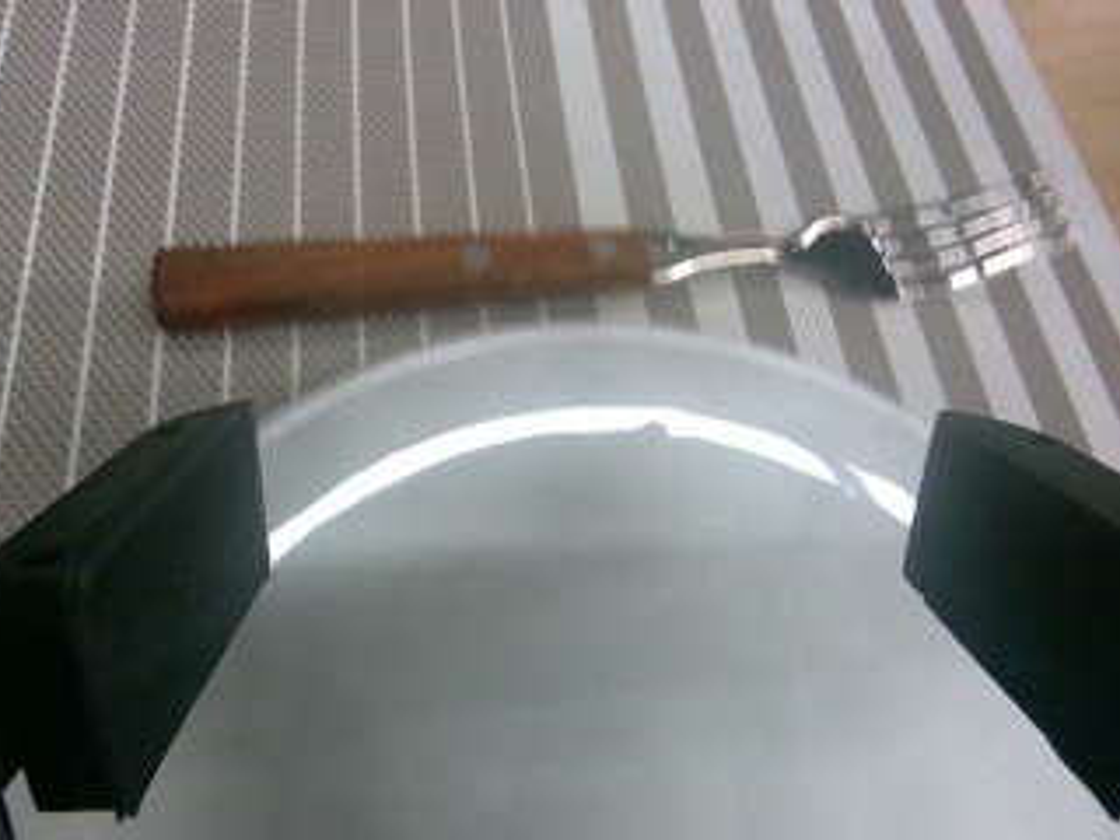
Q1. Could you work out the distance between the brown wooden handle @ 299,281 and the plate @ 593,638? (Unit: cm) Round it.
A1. My estimate is 9 centimeters.

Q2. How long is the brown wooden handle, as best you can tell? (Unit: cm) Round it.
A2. Around 10 centimeters, longest side.

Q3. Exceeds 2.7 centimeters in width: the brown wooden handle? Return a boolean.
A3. false

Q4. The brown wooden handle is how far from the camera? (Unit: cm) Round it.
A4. Estimated at 14 centimeters.

